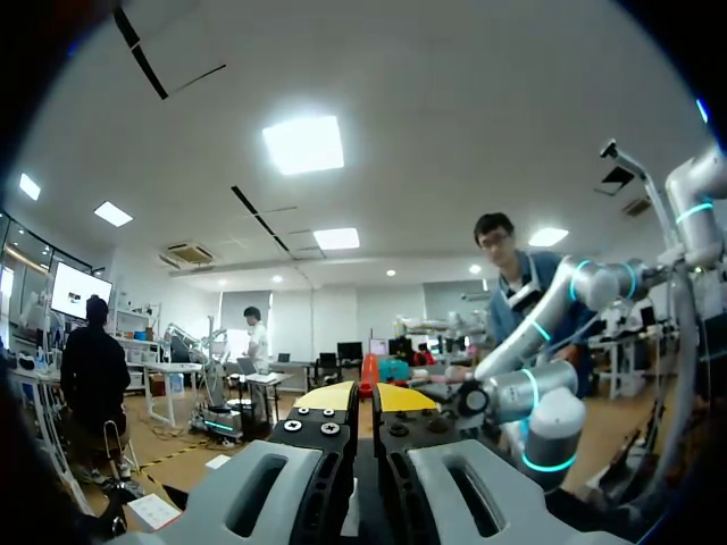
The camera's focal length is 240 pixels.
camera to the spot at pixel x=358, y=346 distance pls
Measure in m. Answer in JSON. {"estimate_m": 4.639}
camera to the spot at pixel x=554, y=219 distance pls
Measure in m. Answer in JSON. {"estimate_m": 2.908}
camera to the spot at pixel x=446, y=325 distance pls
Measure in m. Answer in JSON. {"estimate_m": 2.079}
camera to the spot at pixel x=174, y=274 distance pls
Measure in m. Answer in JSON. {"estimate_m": 3.982}
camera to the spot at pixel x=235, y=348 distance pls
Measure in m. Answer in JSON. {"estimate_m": 4.862}
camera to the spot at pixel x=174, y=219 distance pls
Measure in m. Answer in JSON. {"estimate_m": 2.315}
